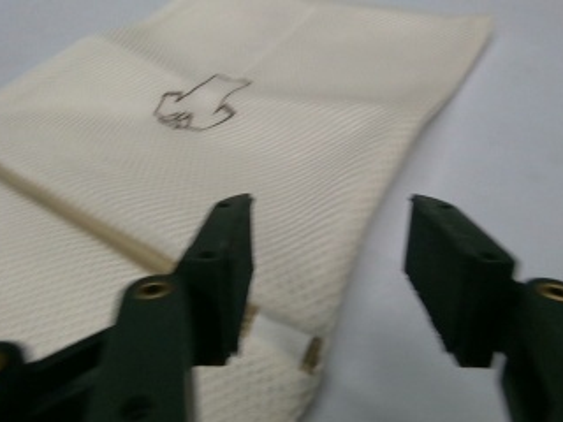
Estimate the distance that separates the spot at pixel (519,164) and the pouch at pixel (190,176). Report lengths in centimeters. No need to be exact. 19cm
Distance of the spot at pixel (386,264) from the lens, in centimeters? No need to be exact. Roughly 18cm from the viewpoint.
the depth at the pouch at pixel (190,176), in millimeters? It's about 227mm away.
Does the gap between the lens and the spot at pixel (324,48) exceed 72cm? No.
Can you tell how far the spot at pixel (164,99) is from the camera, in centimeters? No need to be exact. Estimated at 28cm.
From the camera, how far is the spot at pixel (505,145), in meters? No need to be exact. 0.22m or so.
